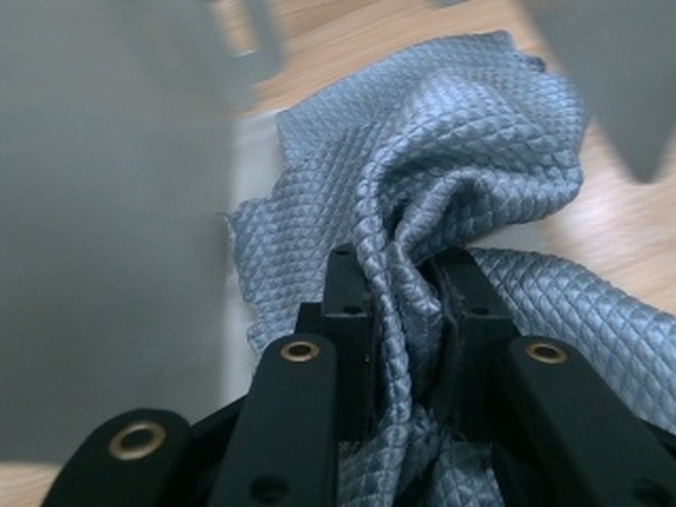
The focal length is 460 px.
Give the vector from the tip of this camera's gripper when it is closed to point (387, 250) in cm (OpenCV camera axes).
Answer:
(-0.3, -0.8, -2.5)

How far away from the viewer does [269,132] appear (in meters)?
0.150

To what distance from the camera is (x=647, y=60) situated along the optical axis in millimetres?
137

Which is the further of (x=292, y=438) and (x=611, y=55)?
(x=611, y=55)

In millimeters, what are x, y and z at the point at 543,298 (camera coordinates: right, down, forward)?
(39, 9, 86)

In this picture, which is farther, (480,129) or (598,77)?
(598,77)

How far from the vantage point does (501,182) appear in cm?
8.6

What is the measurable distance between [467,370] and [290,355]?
2.9 centimetres

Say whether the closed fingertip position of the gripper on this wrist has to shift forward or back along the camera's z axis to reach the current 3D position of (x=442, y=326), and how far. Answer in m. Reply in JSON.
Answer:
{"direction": "back", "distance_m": 0.031}

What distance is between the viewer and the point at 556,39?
0.482ft

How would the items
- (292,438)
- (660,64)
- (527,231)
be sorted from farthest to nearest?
(660,64)
(527,231)
(292,438)

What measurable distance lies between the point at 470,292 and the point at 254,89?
113 millimetres

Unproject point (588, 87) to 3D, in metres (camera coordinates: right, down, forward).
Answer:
(0.076, -0.050, 0.137)

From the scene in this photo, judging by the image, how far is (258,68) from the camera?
0.519ft

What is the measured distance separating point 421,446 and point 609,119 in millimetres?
109

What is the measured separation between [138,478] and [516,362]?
52mm

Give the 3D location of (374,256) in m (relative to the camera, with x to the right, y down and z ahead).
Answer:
(0.007, 0.001, 0.086)

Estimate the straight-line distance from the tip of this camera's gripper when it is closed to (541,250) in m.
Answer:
0.042

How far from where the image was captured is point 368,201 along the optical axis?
0.087 metres

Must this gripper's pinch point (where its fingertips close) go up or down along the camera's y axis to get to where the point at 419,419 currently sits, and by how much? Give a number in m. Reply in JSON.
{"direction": "down", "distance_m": 0.023}

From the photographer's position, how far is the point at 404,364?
0.267ft

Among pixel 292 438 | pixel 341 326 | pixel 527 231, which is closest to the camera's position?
pixel 292 438

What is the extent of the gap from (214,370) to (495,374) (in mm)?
67

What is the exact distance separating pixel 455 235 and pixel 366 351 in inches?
1.29

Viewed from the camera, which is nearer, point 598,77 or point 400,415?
point 400,415

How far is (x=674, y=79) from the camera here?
0.133 m

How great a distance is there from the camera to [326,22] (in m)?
0.168
